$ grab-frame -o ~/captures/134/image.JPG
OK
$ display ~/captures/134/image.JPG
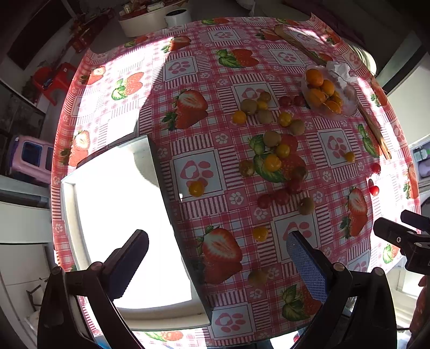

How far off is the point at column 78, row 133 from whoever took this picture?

about 26.5 centimeters

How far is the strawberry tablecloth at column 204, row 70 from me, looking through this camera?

about 28.0 centimeters

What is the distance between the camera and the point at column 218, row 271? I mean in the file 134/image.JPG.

about 21.4 centimeters

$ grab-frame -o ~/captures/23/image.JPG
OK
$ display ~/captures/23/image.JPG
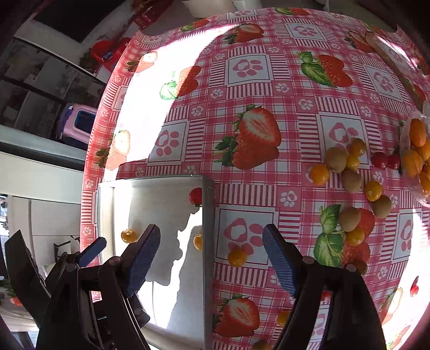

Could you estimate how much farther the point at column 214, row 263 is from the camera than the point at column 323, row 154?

about 3.3 centimeters

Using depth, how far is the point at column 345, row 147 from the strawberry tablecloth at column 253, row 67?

about 17.6 centimeters

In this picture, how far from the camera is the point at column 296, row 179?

about 16.7 centimeters

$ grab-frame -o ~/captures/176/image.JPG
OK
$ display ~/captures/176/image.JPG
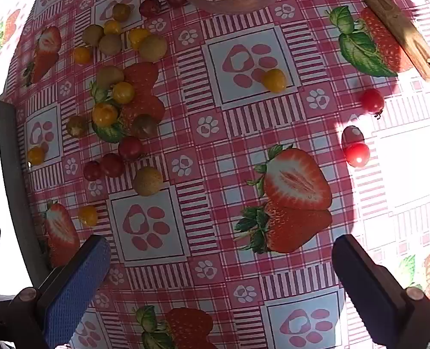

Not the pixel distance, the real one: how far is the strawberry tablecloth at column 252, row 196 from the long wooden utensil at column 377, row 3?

about 22.6 centimeters

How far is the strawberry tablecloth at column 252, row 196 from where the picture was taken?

about 21.5 centimeters

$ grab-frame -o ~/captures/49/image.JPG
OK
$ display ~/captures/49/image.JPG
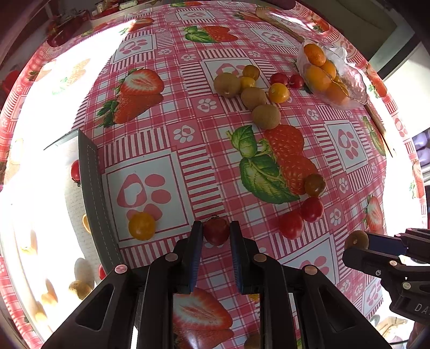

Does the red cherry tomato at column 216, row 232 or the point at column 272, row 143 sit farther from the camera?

the point at column 272, row 143

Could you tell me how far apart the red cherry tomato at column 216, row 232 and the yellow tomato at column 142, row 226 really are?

about 5.4 centimeters

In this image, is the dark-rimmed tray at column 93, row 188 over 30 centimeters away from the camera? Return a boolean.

false

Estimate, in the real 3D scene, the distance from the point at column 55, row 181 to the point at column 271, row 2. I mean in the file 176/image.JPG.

about 28.7 centimeters

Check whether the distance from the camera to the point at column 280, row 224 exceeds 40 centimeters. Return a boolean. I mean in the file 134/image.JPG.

false

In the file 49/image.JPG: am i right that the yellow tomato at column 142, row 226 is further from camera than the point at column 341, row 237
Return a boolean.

false

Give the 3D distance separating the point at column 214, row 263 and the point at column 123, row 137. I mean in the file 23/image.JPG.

about 27.9 centimeters

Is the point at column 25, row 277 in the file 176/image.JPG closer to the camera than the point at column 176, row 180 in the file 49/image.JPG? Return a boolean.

false

